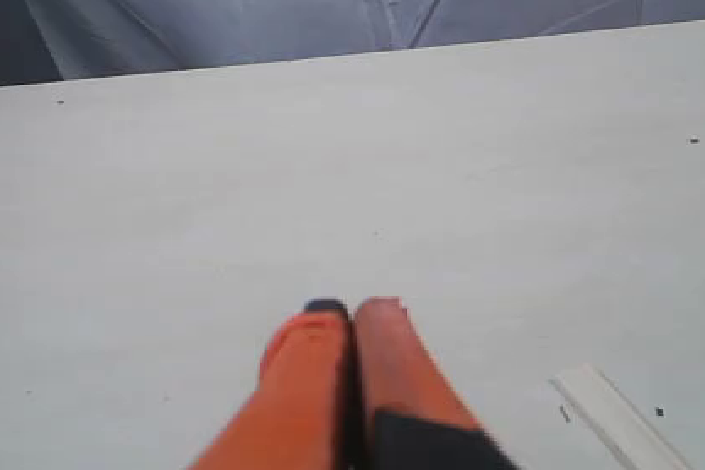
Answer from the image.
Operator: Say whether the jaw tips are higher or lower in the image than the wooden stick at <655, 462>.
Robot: higher
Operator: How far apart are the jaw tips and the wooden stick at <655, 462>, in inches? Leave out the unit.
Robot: 10.3
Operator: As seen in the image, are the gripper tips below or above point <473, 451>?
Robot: above
